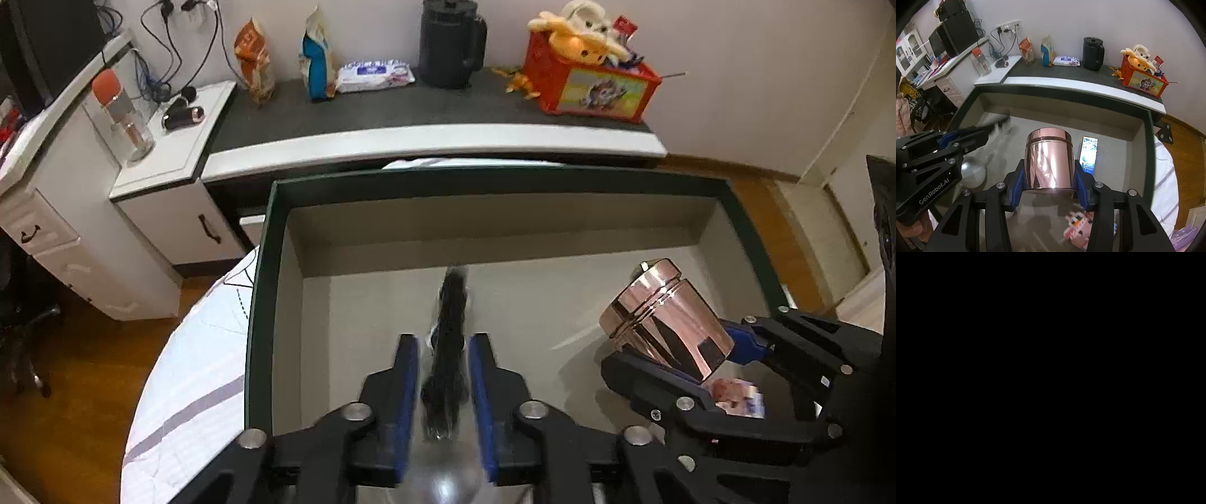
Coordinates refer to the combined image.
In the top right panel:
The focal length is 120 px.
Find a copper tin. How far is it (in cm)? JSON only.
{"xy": [1049, 163], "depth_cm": 8.7}
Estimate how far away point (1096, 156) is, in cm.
15.0
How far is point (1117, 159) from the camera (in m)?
0.14
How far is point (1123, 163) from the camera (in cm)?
13.8
